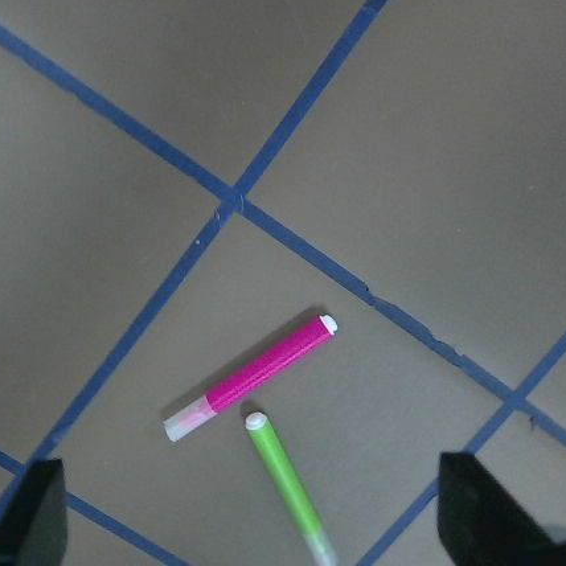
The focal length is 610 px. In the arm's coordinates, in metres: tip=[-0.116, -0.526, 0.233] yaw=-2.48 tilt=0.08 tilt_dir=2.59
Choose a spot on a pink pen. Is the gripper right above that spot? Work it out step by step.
Pink pen: pixel (319, 331)
Where the gripper would land: (213, 277)
Error right in the picture ~ 0.064 m
Error up in the picture ~ -0.033 m
Picture right, in the arm's axes = (cos(yaw), sin(yaw)) = (cos(-2.48), sin(-2.48)) = (-0.789, -0.614)
Picture up, in the arm's axes = (-sin(yaw), cos(yaw)) = (0.614, -0.789)
Move = error right * picture right + error up * picture up = 0.064 * (-0.789, -0.614) + (-0.033) * (0.614, -0.789) = (-0.071, -0.013) m
Goal = tip + move = (-0.116, -0.526) + (-0.071, -0.013) = (-0.187, -0.539) m
Length of the move = sqrt((-0.071)**2 + (-0.013)**2) = 0.072 m
Lined up (within 0.02 m)? 0.072 >= 0.02, so no
